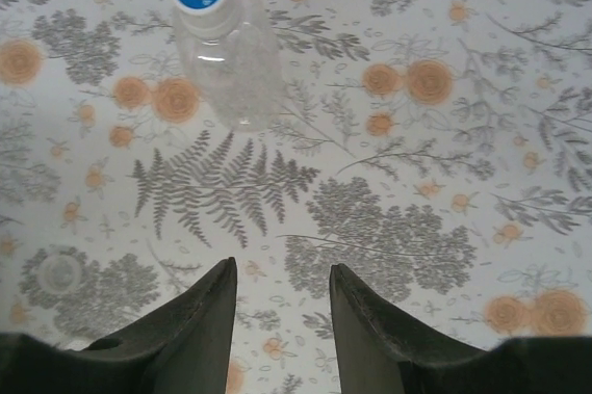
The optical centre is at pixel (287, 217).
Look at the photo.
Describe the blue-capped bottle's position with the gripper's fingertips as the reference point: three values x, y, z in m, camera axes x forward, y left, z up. (0.091, 0.033, 0.103)
